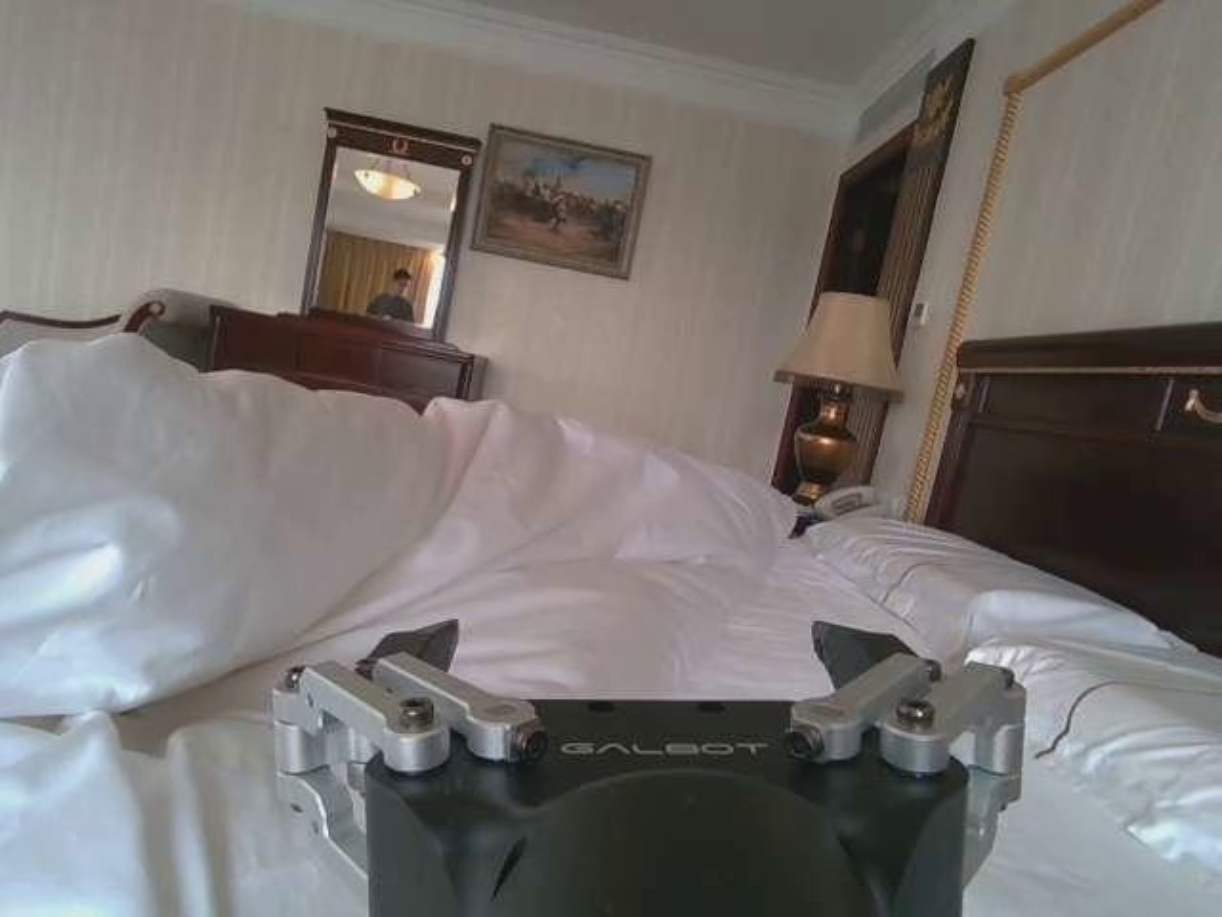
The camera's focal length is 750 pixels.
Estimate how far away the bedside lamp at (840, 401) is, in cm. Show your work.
True size: about 58.2 cm
Edges: (825, 293), (849, 463)
Size in pixels = sqrt((849 - 825)^2 + (463 - 293)^2) = 172 px
Depth = focal length * true size / size in pixels = 750 * 58.2 / 172 = 253.8 cm
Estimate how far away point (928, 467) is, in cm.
222.8
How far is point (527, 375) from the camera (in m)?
3.763
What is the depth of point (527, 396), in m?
3.776
